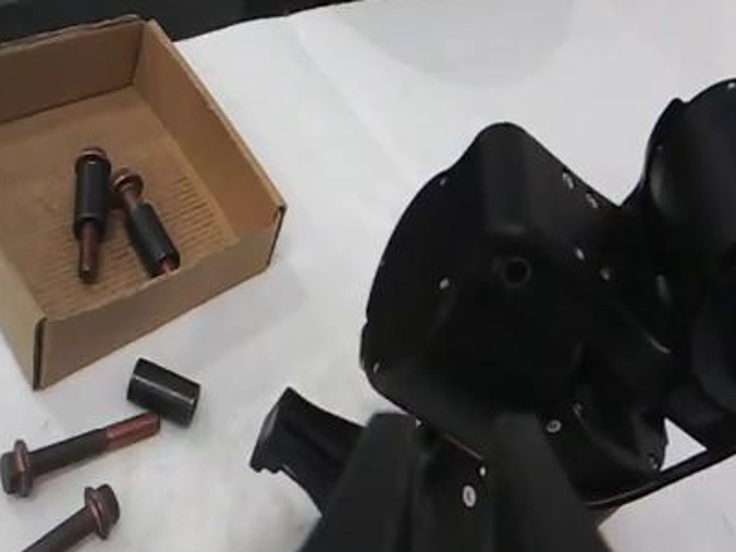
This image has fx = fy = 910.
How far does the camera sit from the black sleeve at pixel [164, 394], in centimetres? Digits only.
41.7

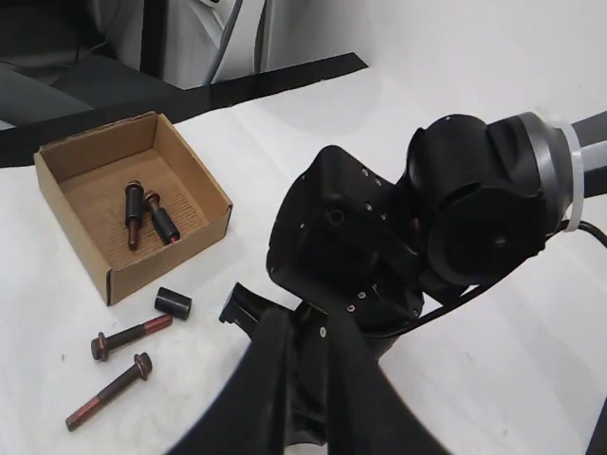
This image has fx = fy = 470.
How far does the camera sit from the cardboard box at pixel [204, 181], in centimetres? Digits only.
49.3

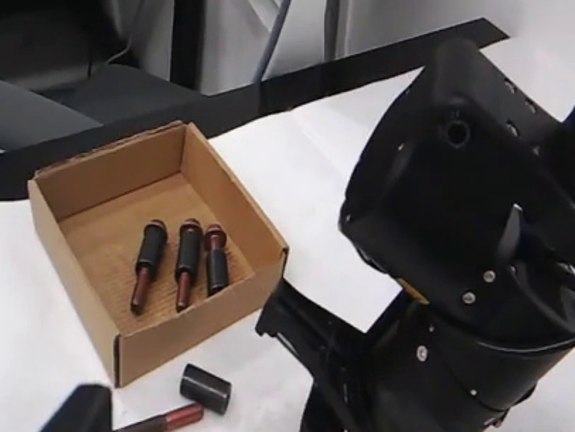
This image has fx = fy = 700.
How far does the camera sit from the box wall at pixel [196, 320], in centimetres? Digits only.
43.0

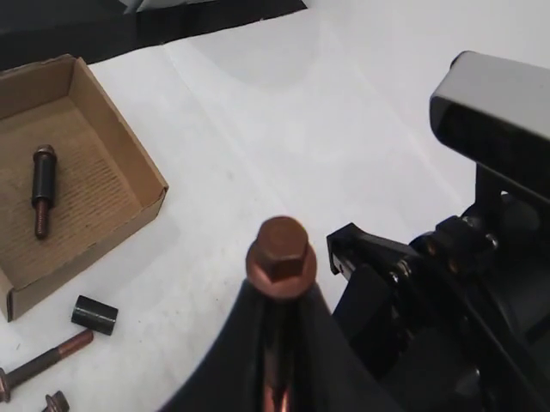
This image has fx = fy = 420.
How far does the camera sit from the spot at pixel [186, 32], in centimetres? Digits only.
55.3

